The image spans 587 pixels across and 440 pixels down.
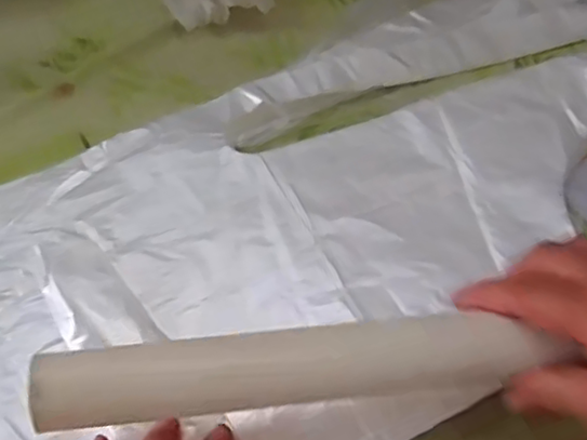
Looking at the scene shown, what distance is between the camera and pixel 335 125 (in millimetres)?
574

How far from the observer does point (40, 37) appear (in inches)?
25.00

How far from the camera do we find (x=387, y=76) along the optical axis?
0.588 m

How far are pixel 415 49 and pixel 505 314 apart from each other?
29.3cm

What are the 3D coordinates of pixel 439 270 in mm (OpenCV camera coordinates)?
(97, 33, 480)

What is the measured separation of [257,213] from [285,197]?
0.025m

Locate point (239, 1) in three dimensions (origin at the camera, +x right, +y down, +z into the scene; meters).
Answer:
(-0.051, -0.205, 0.619)

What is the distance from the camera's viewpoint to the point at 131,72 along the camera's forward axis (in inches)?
23.99

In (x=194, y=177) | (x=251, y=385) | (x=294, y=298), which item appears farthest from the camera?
(x=194, y=177)

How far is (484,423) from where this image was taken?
0.432 m

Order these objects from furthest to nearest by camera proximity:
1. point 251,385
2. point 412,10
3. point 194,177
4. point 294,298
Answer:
1. point 412,10
2. point 194,177
3. point 294,298
4. point 251,385

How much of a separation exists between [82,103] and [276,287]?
263mm

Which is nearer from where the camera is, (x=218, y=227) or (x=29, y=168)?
(x=218, y=227)

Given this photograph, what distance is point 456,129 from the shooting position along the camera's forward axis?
21.62 inches

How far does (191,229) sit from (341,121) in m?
0.166

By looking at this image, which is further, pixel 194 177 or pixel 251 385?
pixel 194 177

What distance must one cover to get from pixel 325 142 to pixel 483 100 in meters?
0.133

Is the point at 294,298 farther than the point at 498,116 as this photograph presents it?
No

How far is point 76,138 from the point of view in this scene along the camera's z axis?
56.8 cm

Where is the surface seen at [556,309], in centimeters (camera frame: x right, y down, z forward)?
(13.1, 4.4, 37.0)

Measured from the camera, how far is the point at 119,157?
1.731 ft

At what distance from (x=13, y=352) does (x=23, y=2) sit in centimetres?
39.8

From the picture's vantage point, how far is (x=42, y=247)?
0.437 metres
